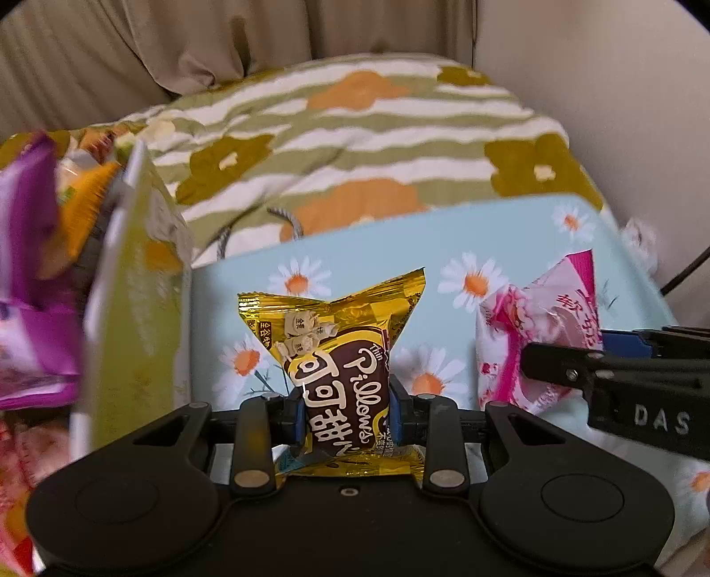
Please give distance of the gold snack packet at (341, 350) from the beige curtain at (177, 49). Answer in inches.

around 49.0 inches

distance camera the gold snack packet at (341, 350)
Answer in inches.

around 5.2 inches

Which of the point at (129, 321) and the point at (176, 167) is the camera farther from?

the point at (176, 167)

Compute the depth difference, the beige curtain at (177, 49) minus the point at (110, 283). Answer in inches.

around 24.7 inches

